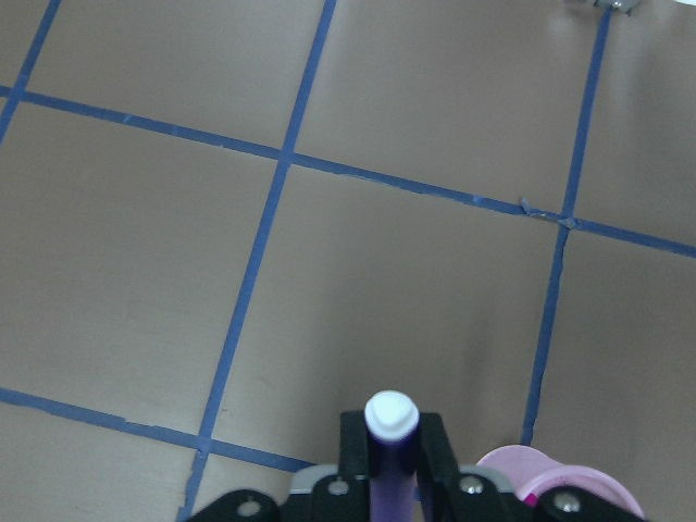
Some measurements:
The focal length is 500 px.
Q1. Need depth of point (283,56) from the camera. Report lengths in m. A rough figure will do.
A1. Roughly 0.45 meters from the viewpoint.

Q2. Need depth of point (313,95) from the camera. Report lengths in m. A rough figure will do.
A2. Roughly 0.44 meters from the viewpoint.

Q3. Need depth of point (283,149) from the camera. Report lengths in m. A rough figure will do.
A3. Roughly 0.43 meters from the viewpoint.

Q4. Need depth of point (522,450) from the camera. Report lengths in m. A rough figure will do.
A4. Roughly 0.38 meters from the viewpoint.

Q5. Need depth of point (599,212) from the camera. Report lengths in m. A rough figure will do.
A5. Roughly 0.43 meters from the viewpoint.

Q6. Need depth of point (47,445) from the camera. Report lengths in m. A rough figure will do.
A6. Roughly 0.38 meters from the viewpoint.

